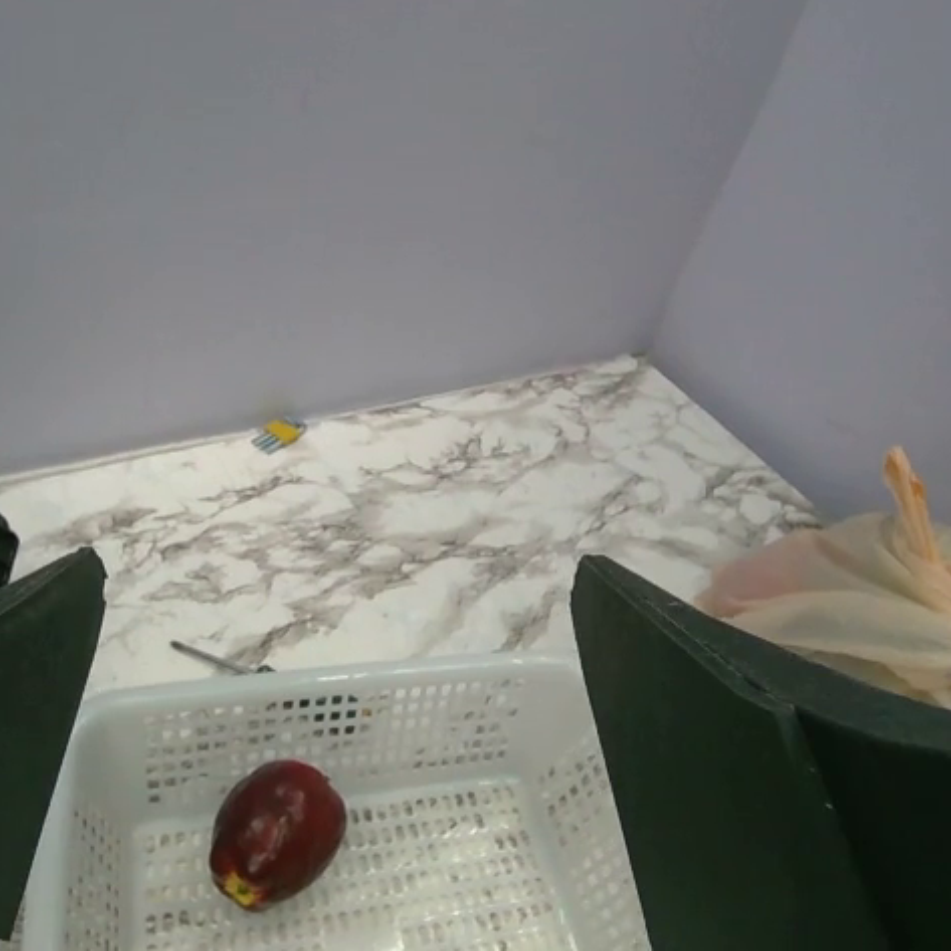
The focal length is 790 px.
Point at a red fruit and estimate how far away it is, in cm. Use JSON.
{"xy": [278, 833], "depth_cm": 44.1}
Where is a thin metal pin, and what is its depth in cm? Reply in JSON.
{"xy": [214, 660], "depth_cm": 60.8}
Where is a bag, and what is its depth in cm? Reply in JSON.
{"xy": [857, 592], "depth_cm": 59.3}
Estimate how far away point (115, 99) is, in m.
0.55
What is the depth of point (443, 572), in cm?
70.9
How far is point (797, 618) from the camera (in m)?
0.60
